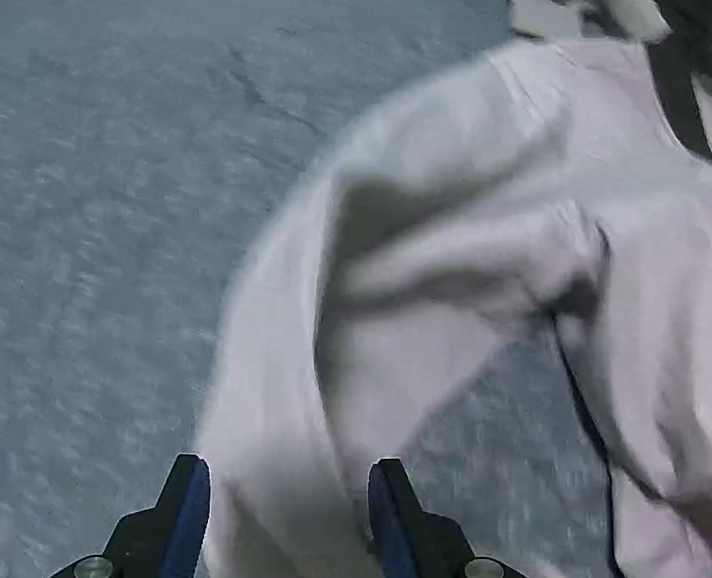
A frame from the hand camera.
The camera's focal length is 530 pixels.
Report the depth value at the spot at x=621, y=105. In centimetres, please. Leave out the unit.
34.6

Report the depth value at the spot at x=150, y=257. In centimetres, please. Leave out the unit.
27.6

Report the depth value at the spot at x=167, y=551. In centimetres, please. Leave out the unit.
8.0

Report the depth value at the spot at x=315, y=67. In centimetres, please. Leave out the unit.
36.7

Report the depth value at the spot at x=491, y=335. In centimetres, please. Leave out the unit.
25.9

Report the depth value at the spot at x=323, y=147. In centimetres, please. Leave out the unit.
32.3

